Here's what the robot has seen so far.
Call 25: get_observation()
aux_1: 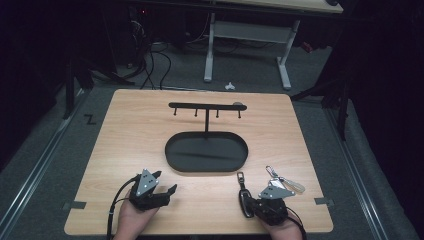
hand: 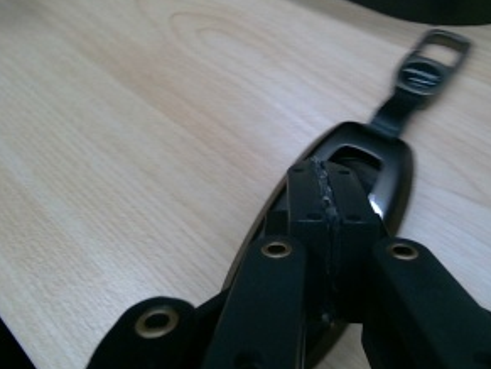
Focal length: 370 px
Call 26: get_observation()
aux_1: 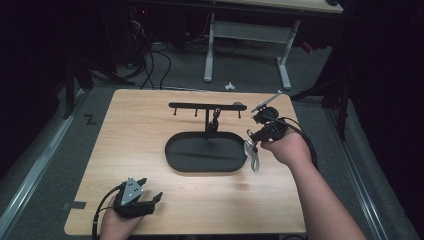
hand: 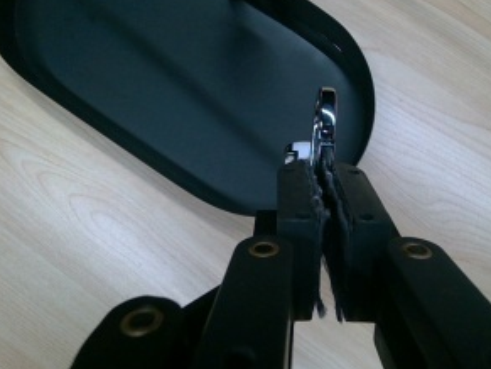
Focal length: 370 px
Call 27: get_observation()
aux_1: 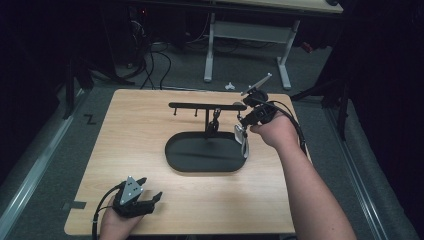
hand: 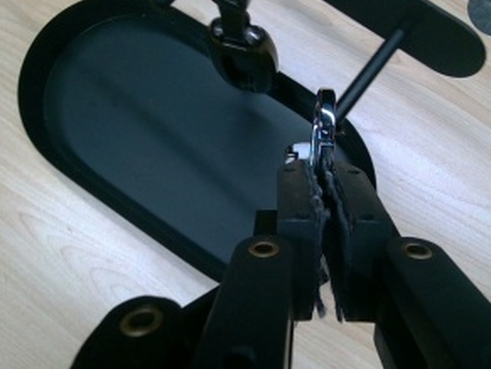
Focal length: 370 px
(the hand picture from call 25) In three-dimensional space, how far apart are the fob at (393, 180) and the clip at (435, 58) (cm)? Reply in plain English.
Taking depth into account, the fob at (393, 180) and the clip at (435, 58) are 8.3 cm apart.

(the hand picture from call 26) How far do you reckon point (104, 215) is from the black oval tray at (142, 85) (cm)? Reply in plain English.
As the crow flies, point (104, 215) to the black oval tray at (142, 85) is 10.1 cm.

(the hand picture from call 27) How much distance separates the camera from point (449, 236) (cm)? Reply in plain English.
The camera sees point (449, 236) at a depth of 27.5 cm.

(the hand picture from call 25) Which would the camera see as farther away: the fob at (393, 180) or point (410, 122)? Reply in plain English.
Given the fob at (393, 180) and point (410, 122), the farther one from the lens is point (410, 122).

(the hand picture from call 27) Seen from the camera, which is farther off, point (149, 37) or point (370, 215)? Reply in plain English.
From the camera's viewpoint, the farther of point (149, 37) and point (370, 215) is point (149, 37).

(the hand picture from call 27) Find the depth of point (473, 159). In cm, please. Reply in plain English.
Looking through the camera, point (473, 159) is about 28.0 cm away.

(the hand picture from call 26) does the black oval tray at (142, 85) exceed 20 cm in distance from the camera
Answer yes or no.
Yes

